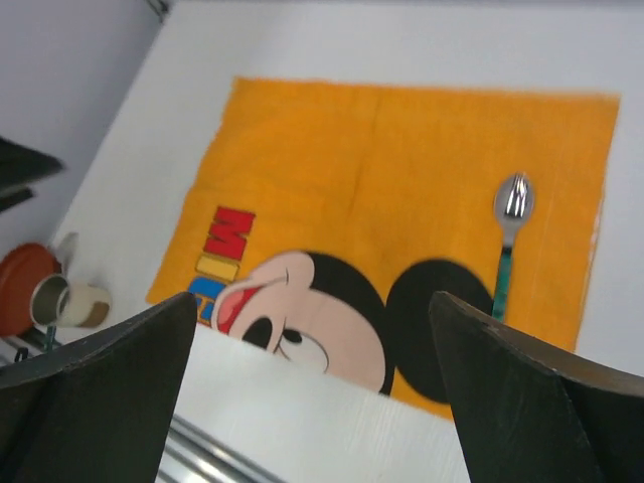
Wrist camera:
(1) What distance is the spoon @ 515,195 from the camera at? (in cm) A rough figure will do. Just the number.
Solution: 45
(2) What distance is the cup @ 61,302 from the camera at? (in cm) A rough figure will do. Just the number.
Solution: 57
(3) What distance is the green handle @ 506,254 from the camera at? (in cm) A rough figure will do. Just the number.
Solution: 45
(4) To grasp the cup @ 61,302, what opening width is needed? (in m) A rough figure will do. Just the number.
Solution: 0.07
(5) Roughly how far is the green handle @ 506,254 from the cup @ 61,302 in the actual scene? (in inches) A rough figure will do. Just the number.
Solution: 24
